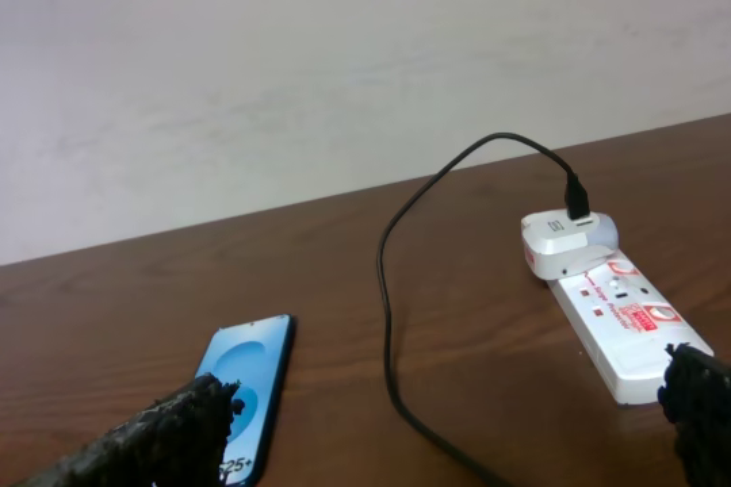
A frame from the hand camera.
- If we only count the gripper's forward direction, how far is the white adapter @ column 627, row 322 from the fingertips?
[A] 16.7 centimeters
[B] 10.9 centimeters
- A
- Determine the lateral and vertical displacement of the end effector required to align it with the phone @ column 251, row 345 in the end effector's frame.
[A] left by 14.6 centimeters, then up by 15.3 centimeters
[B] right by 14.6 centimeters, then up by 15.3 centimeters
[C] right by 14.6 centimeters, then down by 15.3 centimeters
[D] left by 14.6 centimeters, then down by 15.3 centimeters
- D
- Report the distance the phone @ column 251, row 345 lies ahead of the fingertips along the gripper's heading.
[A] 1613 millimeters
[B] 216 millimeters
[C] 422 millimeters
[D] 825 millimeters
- B
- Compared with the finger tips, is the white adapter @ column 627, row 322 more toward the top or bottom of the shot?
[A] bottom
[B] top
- B
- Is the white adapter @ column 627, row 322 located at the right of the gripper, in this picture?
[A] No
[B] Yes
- B
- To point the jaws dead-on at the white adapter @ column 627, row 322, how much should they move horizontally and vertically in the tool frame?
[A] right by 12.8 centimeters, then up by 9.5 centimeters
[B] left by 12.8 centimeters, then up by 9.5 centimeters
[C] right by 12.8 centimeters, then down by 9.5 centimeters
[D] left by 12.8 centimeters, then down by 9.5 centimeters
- C
